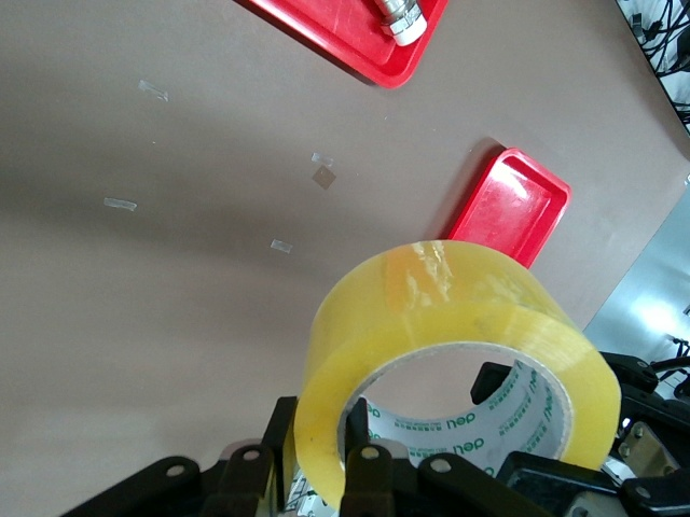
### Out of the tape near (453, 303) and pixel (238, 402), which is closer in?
the tape near (453, 303)

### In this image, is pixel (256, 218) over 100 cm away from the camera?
no

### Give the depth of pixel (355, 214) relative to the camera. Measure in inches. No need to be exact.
25 in

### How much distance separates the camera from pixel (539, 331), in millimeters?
124 mm

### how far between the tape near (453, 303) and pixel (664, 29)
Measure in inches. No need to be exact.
37 in

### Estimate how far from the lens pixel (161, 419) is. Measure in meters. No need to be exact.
0.64 m

